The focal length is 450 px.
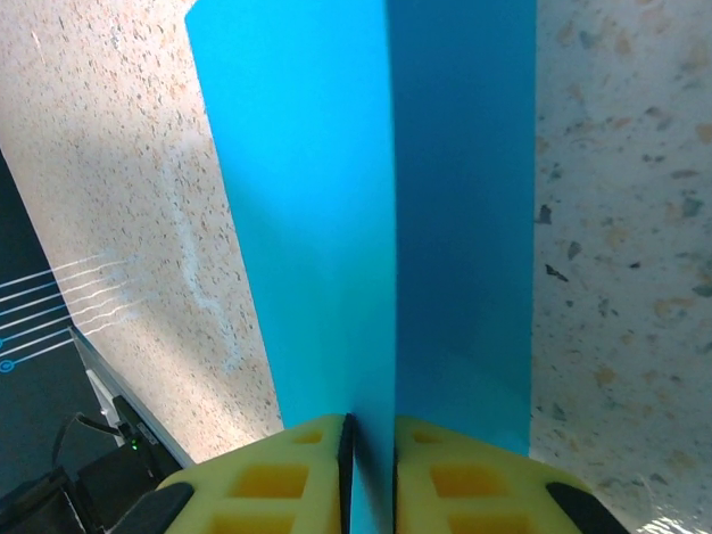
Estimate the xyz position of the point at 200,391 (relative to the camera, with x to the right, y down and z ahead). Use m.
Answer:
(-0.091, 0.073, 0.261)

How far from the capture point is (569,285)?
0.07 meters

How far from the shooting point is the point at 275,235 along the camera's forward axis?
0.12m

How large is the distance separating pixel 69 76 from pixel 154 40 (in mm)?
116

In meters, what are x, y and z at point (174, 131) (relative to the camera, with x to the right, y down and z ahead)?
(-0.066, -0.049, 0.161)

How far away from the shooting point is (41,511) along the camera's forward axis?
35.7cm

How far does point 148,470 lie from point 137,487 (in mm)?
16

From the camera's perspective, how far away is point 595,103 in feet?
0.20

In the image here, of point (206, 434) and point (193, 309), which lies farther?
point (206, 434)

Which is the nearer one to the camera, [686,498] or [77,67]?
[686,498]

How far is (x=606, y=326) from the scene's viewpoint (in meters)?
0.07

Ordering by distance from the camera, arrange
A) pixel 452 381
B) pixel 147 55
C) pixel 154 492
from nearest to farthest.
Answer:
pixel 154 492 → pixel 452 381 → pixel 147 55

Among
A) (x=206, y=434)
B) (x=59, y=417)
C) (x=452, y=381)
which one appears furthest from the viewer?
(x=59, y=417)

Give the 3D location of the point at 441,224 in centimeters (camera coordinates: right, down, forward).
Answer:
(1.4, -0.7, 7.2)

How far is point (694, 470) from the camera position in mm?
69

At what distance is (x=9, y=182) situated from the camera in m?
0.58

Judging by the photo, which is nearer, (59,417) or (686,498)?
(686,498)

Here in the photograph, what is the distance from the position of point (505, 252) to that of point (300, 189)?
0.05m

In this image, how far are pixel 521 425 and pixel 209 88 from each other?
0.392 feet

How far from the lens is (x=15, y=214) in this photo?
58.8cm

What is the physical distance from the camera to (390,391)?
0.08 m

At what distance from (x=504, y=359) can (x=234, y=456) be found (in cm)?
5.1

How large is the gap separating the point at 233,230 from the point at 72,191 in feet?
0.78
